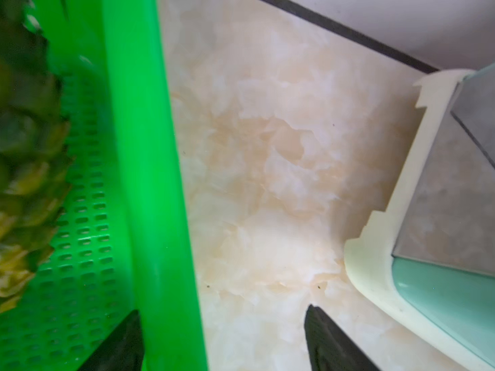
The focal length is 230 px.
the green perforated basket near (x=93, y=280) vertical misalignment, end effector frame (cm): down by 2.0
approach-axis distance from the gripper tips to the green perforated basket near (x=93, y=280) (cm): 4.0
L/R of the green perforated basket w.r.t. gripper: left
